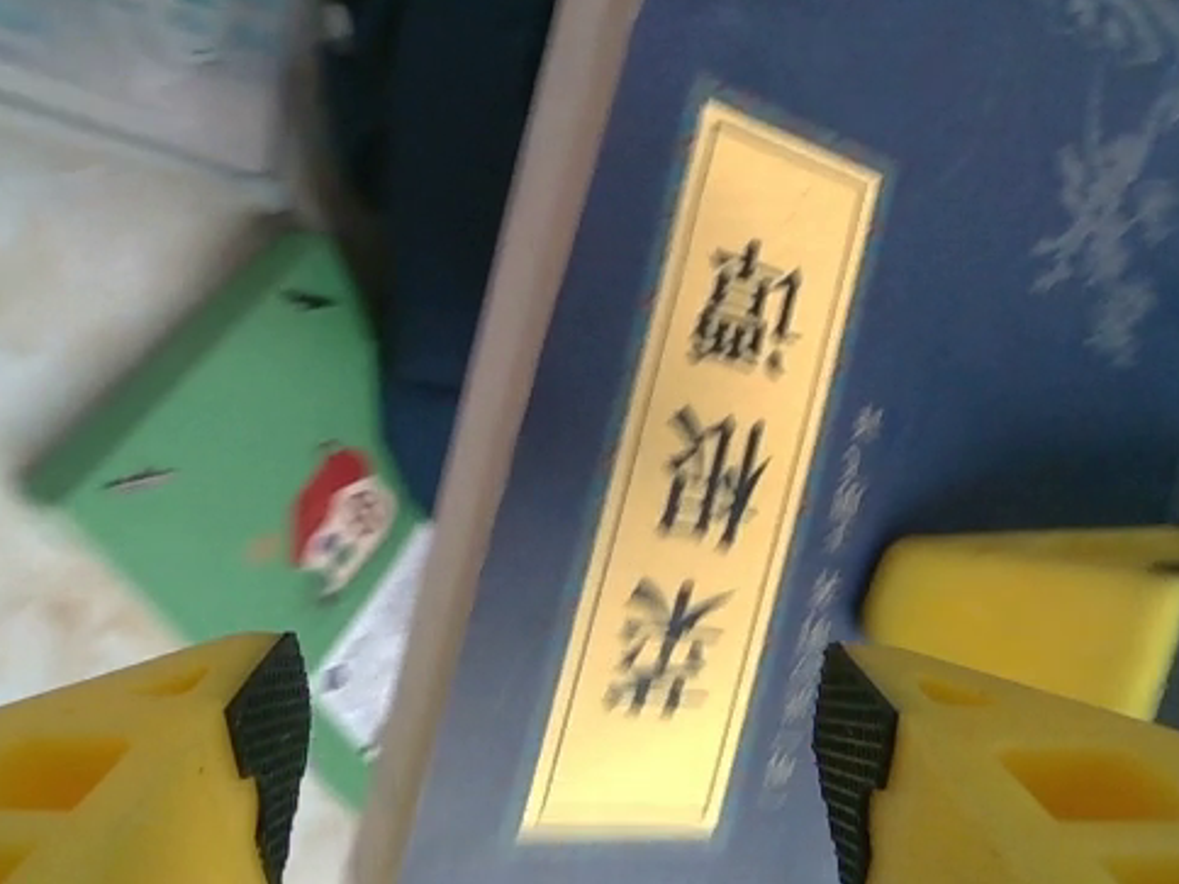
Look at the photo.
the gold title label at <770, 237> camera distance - 12.7cm
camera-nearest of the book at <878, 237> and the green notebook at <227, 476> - The book
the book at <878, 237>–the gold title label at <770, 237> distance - 1.8cm
